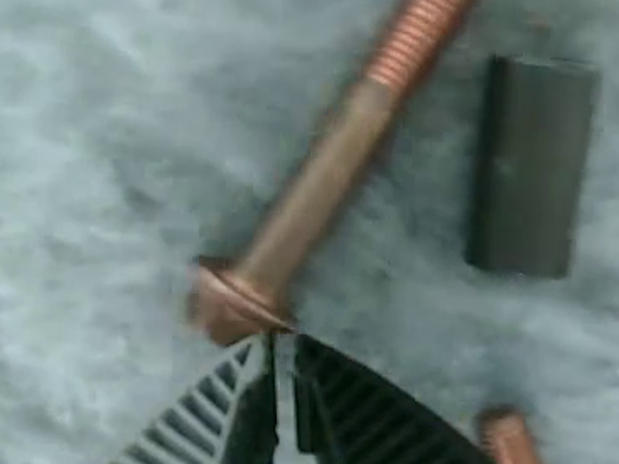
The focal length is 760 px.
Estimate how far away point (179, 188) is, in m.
0.13
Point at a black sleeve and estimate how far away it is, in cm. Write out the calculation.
Pixel: (530, 166)
Edge pixels: (512, 274), (545, 59)
Size in pixels = √((545 - 512)² + (274 - 59)²) = 218 px
True size ≈ 3.7 cm
Depth = focal length × true size / size in pixels = 760 × 3.7 / 218 = 12.9 cm
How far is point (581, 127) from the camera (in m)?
0.13
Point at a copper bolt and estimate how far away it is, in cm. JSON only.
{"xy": [336, 149], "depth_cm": 12.9}
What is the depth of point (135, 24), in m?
0.13
